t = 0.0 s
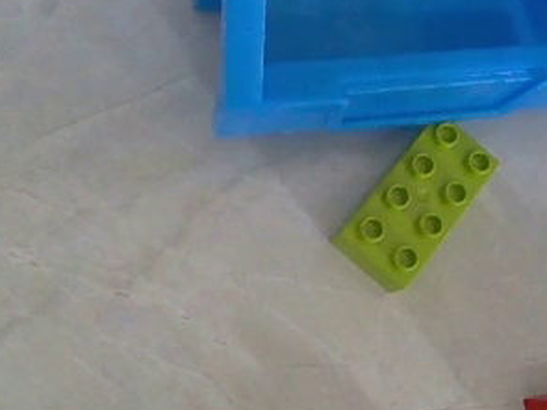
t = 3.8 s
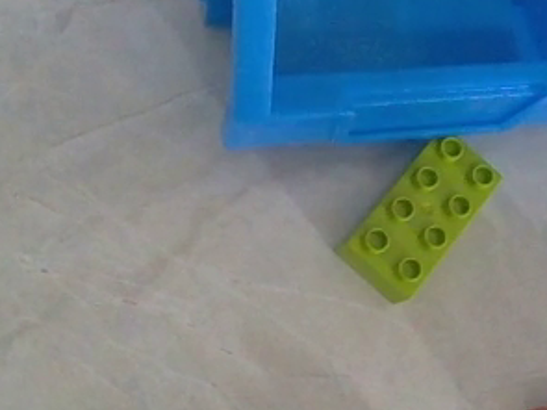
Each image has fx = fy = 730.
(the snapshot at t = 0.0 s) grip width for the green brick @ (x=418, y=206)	3.2 centimeters
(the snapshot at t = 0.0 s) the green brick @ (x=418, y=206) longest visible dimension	6.5 centimeters
